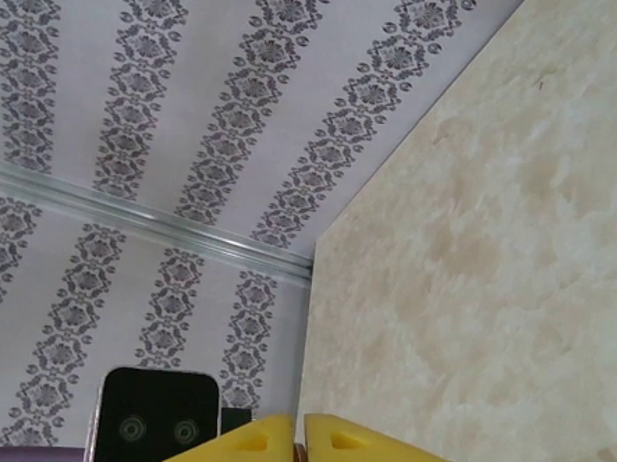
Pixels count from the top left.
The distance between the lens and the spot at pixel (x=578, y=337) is 352 millimeters.
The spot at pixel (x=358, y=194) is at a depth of 814 millimeters.
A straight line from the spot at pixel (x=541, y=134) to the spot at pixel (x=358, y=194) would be 379 millimeters long.
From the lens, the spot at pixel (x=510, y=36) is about 545 millimeters away.
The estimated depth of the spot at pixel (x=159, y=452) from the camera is 184 millimeters.
